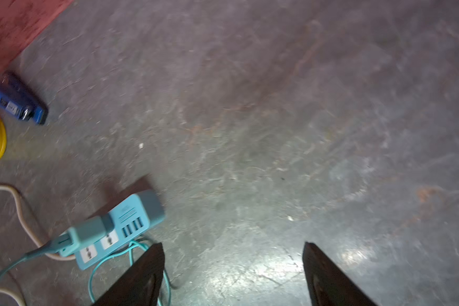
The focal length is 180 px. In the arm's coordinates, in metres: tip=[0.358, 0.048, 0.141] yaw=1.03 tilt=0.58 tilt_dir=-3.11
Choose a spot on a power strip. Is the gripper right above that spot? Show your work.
Power strip: pixel (138, 214)
Going straight down, the gripper lands at: (268, 201)
Gap right in the picture ≈ -0.170 m
Gap up in the picture ≈ -0.023 m
Picture right, in the arm's axes = (cos(yaw), sin(yaw)) = (cos(1.03), sin(1.03)) = (0.515, 0.857)
Picture up, in the arm's axes = (-sin(yaw), cos(yaw)) = (-0.857, 0.515)
Move = gap right * picture right + gap up * picture up = -0.170 * (0.515, 0.857) + (-0.023) * (-0.857, 0.515) = (-0.068, -0.158) m
Goal = tip + move = (0.358, 0.048) + (-0.068, -0.158) = (0.290, -0.110) m
Length of the move = sqrt((-0.068)^2 + (-0.158)^2) = 0.172 m
Lined up (within 0.02 m)? 0.172 >= 0.02, so no
